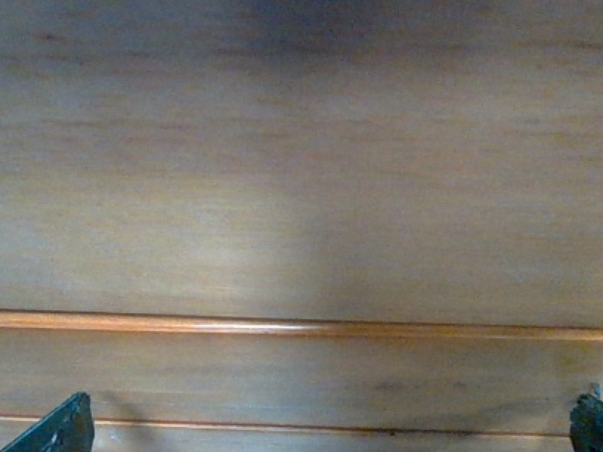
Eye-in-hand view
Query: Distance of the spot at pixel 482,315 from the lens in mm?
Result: 81 millimetres
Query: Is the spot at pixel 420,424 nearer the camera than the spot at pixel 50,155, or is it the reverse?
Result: the spot at pixel 50,155
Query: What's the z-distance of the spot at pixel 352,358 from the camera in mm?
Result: 88 millimetres
